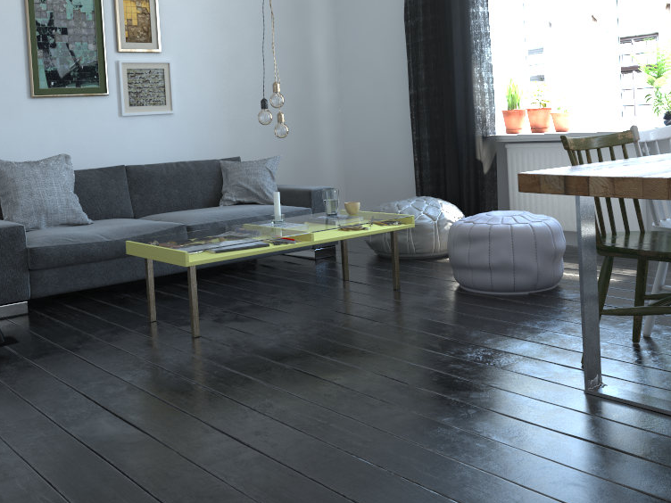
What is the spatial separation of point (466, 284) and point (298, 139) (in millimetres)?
2848

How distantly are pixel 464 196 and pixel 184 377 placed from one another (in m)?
3.24

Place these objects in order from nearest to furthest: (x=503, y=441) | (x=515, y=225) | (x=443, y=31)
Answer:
1. (x=503, y=441)
2. (x=515, y=225)
3. (x=443, y=31)

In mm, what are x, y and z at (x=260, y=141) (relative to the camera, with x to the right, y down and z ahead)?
(-613, -904, 6395)

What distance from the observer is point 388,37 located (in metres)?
6.31

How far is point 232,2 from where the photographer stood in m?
6.09

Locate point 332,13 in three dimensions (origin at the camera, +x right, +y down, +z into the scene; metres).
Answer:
(-0.02, -2.09, 6.75)

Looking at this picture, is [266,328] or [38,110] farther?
[38,110]

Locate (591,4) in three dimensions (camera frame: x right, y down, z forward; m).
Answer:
(1.79, -1.73, 5.43)

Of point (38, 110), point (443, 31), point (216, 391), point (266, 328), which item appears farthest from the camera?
point (443, 31)

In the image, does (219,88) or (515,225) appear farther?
(219,88)

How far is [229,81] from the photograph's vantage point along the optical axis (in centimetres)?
615

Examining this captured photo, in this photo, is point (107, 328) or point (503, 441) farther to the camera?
point (107, 328)

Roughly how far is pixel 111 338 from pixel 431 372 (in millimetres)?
1519

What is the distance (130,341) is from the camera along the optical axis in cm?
355

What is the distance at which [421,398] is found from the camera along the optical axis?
2.68 metres

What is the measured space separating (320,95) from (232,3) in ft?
3.78

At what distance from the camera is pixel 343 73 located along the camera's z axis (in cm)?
679

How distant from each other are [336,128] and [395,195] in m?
0.87

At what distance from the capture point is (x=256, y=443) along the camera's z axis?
236cm

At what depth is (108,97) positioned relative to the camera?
5.51m

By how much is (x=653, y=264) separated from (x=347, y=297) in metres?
1.83

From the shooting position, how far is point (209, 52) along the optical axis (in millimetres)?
5999
